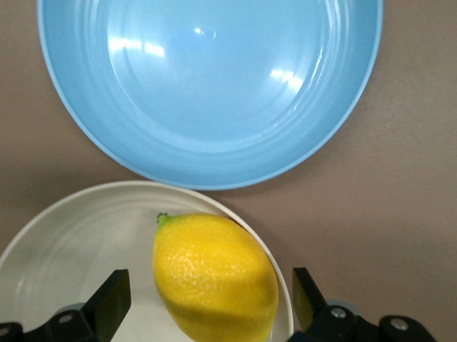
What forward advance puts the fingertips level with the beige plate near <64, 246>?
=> About 27 mm
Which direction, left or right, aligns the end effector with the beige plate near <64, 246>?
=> Left
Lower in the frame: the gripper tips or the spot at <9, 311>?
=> The spot at <9, 311>
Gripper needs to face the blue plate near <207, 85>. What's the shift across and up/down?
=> Left by 4 mm; up by 114 mm
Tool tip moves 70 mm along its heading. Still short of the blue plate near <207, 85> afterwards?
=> No
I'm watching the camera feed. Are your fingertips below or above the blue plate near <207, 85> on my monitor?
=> Below
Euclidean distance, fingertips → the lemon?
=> About 21 mm
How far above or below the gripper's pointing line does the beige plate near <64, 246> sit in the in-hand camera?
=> Up by 6 mm
